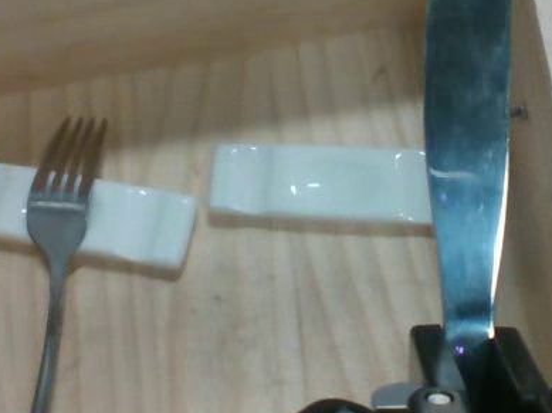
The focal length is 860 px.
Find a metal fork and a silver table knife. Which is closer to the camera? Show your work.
Metal fork: at (56, 291), depth ≈ 37.4 cm
Silver table knife: at (464, 135), depth ≈ 18.1 cm
Compare the depths: 18.1 < 37.4
Closer to the camera: silver table knife
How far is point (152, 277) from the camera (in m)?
0.376
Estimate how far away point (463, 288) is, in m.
0.179
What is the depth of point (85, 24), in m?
0.357
